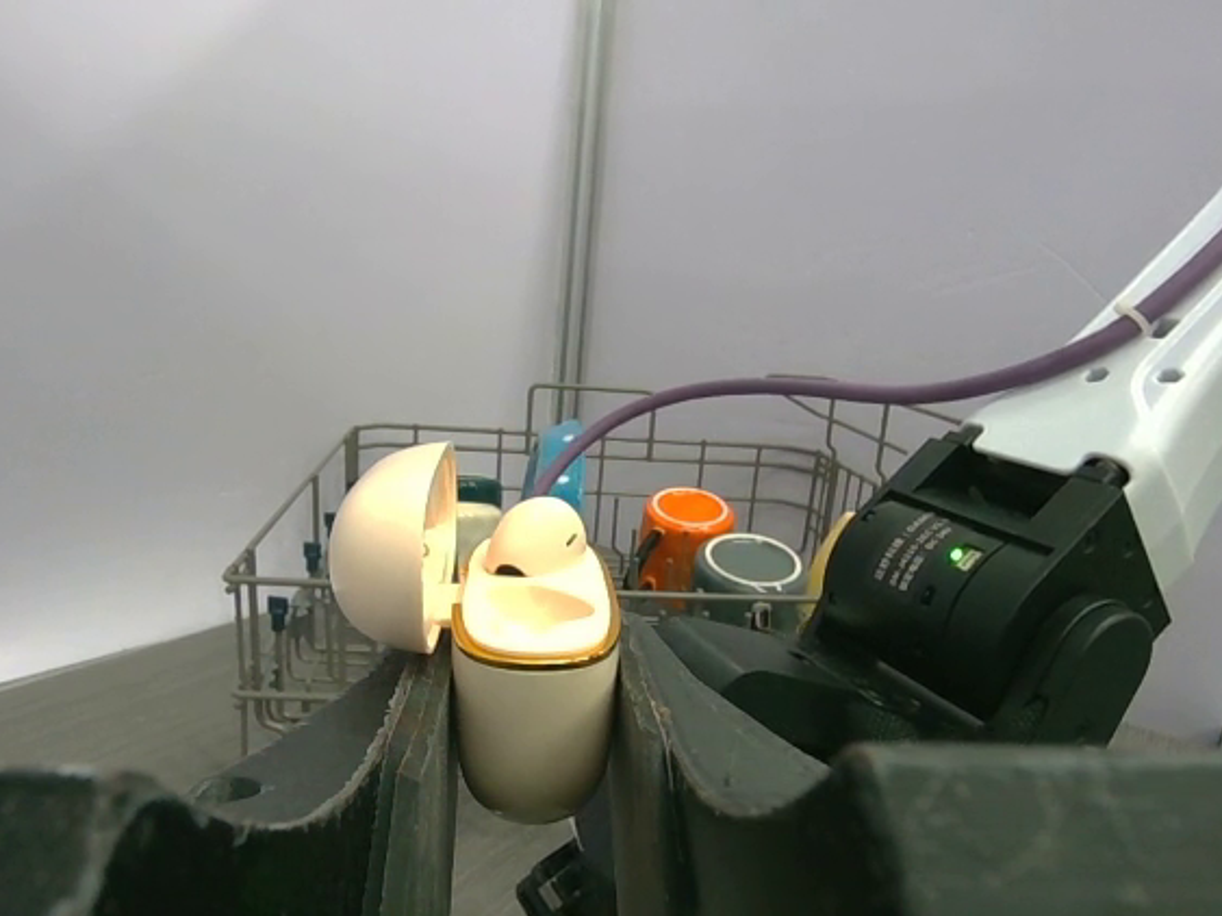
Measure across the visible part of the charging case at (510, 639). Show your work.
Physical span ≈ 5.0 cm
Edge pixels: (382, 461), (603, 768)
Span in pixels = √((603 - 382)² + (768 - 461)²) = 378 px
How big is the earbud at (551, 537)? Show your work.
Physical span ≈ 1.4 cm
Edge pixels: (491, 537), (587, 537)
Span in pixels = 587 - 491 = 96 px
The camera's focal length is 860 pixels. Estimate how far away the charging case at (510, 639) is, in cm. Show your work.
Distance from the camera = focal length × physical span / span in pixels = 860 × 5.0 / 378 = 11.4 cm
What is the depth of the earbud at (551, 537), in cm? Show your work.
Distance from the camera = focal length × physical span / span in pixels = 860 × 1.4 / 96 = 12.5 cm
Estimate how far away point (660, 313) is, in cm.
97.1
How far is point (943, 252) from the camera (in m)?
0.760
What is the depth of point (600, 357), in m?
1.040
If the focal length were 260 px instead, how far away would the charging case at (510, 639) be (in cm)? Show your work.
Distance from the camera = focal length × physical span / span in pixels = 260 × 5.0 / 378 = 3.4 cm
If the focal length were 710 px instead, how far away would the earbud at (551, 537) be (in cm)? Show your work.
Distance from the camera = focal length × physical span / span in pixels = 710 × 1.4 / 96 = 10.4 cm
